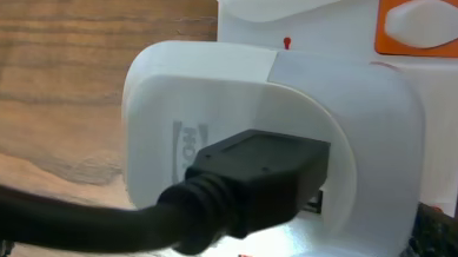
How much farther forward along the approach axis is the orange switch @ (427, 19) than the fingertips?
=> 1.8 cm.
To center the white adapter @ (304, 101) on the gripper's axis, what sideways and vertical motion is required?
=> Right: 2.4 cm / up: 4.2 cm.
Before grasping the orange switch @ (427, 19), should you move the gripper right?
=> Yep.
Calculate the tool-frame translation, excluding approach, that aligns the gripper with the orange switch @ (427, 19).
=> Right: 5.9 cm / up: 5.2 cm.
